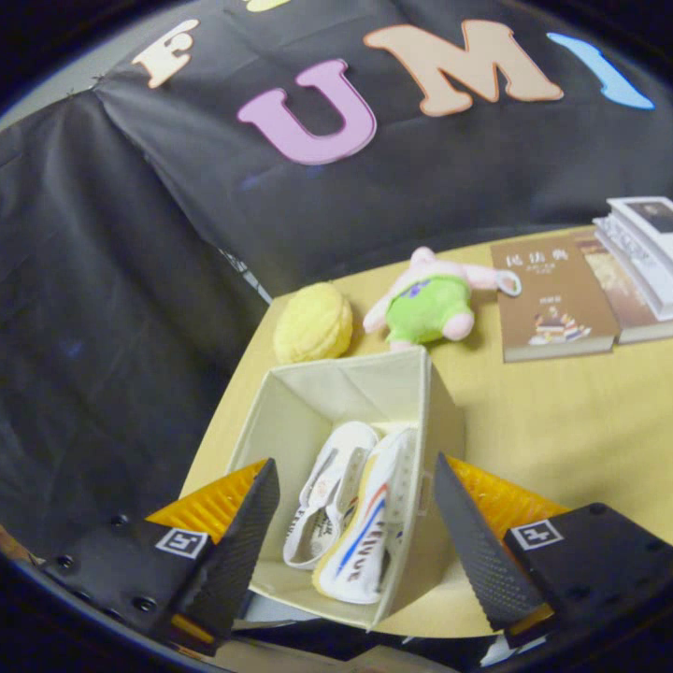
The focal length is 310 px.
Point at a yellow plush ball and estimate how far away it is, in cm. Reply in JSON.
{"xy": [315, 325], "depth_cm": 51.7}
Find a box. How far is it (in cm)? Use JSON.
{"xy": [381, 389], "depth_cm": 33.2}
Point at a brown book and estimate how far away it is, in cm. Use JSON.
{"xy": [560, 323], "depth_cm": 34.8}
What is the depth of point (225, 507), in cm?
9.3
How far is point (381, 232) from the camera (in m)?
0.751
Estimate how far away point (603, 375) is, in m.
0.301
